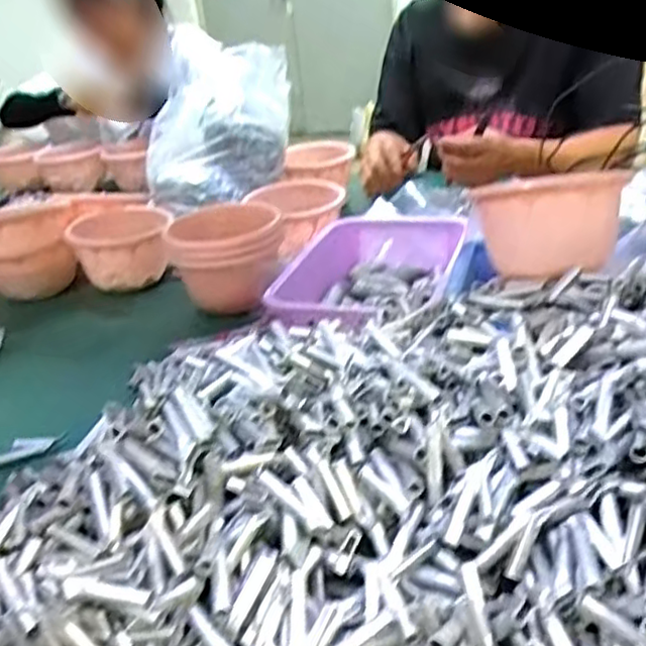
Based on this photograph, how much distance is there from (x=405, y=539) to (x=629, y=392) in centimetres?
16.9

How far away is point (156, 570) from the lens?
0.403 m

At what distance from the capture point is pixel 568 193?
0.600m

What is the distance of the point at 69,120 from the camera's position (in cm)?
163.1

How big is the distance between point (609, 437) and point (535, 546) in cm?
7.9

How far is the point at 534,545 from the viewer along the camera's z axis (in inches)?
16.18

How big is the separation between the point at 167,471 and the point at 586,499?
0.254 metres

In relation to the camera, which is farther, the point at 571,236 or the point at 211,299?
the point at 211,299

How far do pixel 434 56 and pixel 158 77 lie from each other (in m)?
0.726

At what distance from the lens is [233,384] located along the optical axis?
19.91 inches

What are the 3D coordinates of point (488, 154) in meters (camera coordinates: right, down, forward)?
(0.227, -0.231, 0.946)

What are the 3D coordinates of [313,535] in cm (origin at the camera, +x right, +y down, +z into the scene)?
(-0.6, 13.3, 43.0)

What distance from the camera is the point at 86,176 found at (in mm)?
1455

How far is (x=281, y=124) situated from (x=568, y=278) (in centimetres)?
63.1

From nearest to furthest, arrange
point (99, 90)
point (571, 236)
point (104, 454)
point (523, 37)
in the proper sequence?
point (104, 454), point (571, 236), point (523, 37), point (99, 90)

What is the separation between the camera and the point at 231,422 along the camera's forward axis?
47.4 cm

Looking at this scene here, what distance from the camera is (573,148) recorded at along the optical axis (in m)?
0.899

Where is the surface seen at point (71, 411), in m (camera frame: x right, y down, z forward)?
(-0.276, 0.097, 0.755)

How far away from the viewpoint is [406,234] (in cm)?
93.5

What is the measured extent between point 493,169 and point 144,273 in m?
0.500

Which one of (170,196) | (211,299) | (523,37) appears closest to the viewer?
(211,299)

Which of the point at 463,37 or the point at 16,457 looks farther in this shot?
the point at 463,37

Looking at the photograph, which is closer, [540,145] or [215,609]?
[215,609]
